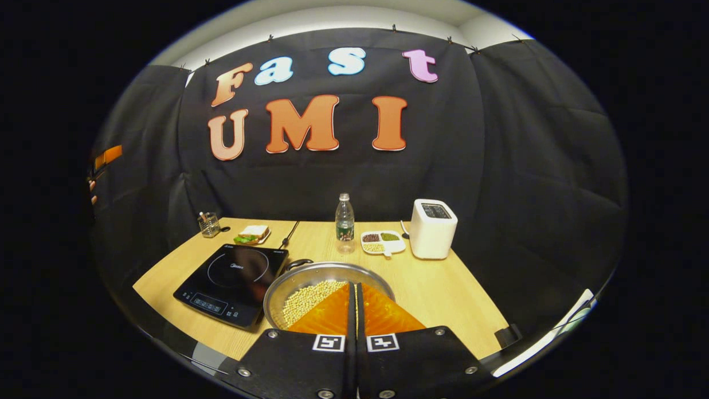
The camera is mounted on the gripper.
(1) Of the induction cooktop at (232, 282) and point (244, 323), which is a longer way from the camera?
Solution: The induction cooktop at (232, 282).
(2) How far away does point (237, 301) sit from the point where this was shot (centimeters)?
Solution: 27.2 centimeters.
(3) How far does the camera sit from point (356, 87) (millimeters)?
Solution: 705 millimeters.
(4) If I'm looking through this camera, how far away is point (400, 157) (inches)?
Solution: 32.7 inches.
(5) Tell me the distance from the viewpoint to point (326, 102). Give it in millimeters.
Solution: 722 millimeters.
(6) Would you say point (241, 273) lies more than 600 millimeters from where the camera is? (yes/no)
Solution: No.
